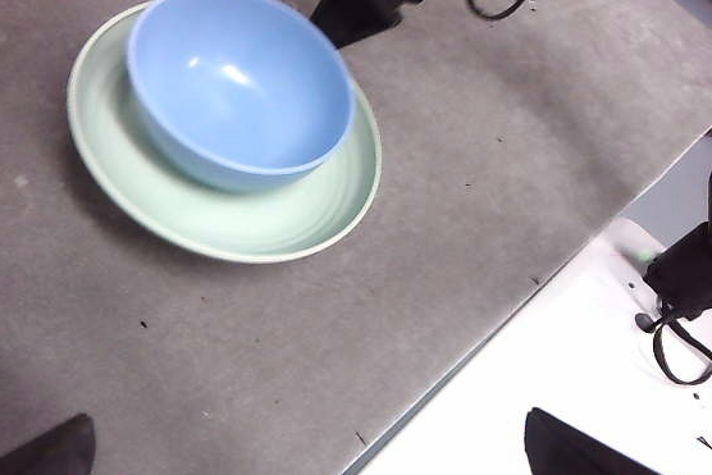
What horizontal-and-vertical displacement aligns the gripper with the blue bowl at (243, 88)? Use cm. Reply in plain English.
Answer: Slide 5.4 cm to the left and 5.7 cm up.
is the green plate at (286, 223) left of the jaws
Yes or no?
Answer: yes
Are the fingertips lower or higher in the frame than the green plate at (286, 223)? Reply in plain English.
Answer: The fingertips are lower in the frame.
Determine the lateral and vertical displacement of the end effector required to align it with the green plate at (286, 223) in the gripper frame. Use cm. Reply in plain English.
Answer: To center the green plate at (286, 223) on the tool axis, the gripper moves 2.0 cm to the left and 3.7 cm down.
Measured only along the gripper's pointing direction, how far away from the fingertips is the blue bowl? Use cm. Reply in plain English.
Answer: 37.9 cm or so.
